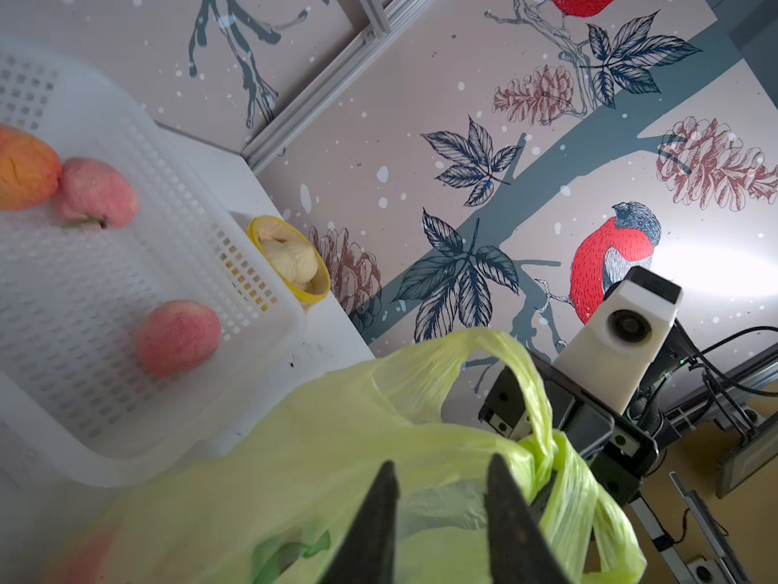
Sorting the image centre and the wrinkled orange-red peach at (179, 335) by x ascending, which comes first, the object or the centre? the object
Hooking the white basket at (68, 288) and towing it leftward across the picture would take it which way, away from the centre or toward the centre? away from the centre
